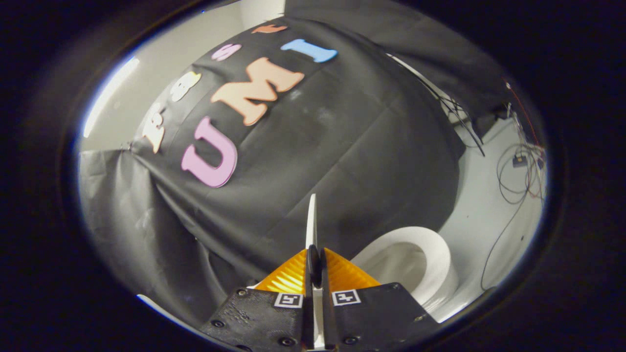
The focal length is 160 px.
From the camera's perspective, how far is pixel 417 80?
526mm

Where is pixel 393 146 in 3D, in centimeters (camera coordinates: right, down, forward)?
(29.3, -14.3, 54.3)

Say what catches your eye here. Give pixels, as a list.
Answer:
- thin toilet lid [311, 220]
- pale floor [481, 220]
- open white toilet seat [433, 259]

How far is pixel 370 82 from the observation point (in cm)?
51.9

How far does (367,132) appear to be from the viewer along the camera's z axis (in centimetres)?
54.6

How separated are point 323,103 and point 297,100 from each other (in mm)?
103

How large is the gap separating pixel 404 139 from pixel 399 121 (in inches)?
3.46

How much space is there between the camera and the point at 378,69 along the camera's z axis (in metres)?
0.504

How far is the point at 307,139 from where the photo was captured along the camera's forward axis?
1.854 feet

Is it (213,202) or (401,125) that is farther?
(213,202)

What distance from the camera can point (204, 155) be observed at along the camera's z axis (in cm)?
60.1

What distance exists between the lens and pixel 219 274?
0.395 m

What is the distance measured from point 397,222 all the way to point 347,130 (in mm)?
467

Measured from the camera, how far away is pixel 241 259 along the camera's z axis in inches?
20.91

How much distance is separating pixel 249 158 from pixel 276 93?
1.095 ft

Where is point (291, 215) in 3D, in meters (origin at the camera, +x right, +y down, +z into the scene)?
(-0.102, 0.160, 0.592)
